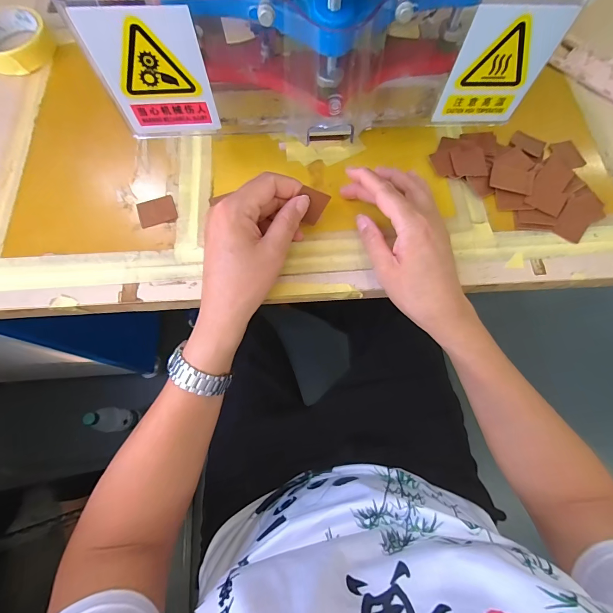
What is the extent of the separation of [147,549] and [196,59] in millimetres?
405

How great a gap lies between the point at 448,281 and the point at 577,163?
264 mm

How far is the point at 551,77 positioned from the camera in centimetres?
42.5

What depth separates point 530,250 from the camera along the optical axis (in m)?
0.349

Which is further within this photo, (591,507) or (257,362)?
(257,362)

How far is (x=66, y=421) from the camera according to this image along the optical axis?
1.201 meters

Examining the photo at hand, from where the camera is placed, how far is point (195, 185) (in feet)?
1.250

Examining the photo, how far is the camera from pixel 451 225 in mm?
358

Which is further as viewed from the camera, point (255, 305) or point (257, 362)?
point (257, 362)

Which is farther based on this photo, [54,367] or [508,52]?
[54,367]

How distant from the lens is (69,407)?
47.82 inches

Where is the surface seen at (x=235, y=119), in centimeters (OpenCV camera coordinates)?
(-7.7, -20.6, 36.7)

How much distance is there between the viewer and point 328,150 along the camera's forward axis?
1.284 feet

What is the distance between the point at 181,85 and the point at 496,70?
10.61 inches

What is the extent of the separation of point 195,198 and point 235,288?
15.8 cm

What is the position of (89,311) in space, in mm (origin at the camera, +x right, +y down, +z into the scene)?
(-224, 5, 348)

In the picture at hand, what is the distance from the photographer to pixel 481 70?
0.281 m

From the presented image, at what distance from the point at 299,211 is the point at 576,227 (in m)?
0.308

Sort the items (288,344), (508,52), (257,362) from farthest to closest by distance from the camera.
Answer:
(288,344), (257,362), (508,52)

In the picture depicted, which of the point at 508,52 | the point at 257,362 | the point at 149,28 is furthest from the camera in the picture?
the point at 257,362

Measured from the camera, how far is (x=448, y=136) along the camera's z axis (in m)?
0.402

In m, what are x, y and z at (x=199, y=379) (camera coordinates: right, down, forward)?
(-0.096, 0.065, 0.298)

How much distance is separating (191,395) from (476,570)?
253 millimetres
